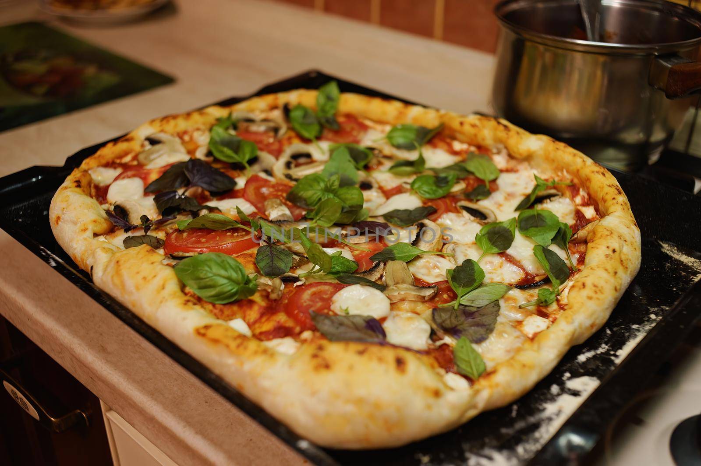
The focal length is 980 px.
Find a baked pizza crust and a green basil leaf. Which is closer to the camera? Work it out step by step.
Baked pizza crust: pixel (356, 371), depth ≈ 47.8 cm
Green basil leaf: pixel (216, 278), depth ≈ 53.5 cm
Compare the depths: 47.8 < 53.5
Closer: baked pizza crust
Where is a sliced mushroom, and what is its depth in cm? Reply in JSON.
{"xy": [410, 292], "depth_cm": 55.6}
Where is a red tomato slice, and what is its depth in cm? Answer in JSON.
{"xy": [210, 241], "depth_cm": 59.8}
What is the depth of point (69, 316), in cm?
60.4
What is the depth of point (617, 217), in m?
0.600
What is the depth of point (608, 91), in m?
0.658
